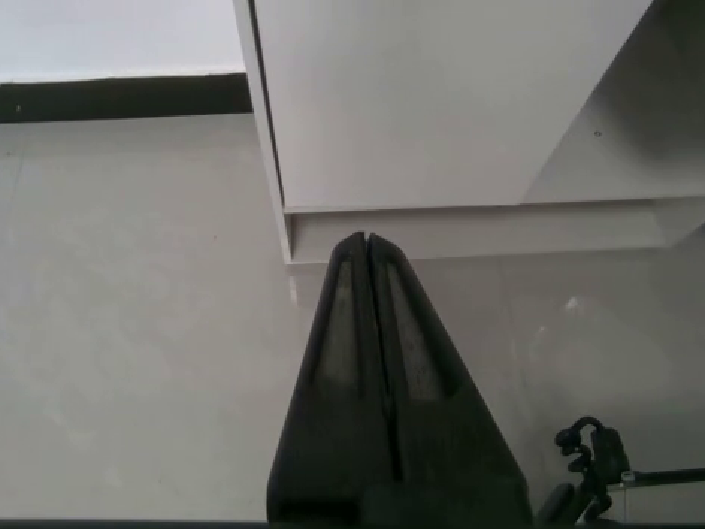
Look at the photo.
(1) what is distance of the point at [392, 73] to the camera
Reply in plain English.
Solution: Roughly 33.7 cm from the viewpoint.
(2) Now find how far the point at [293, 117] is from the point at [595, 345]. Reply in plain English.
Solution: Best guess: 43.6 cm.
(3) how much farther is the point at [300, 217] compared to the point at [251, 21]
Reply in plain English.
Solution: My estimate is 31.1 cm.
